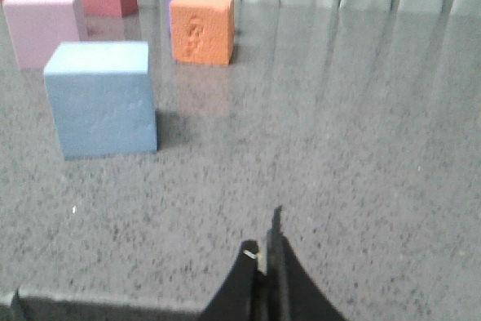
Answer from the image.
### Is the smooth block at pixel (96, 81) in the direction the gripper goes when it moves left in the camera image?
Yes

### Suppose something hits the pebbled block at pixel (204, 29) on the side next to the smooth block at pixel (96, 81). Does the pebbled block at pixel (204, 29) move right or left in the image?
Right

### Suppose scene points in front of the lens get negative z values. Which object's z is the minimum of the two, the pebbled block at pixel (204, 29) or the smooth block at pixel (96, 81)?
The pebbled block

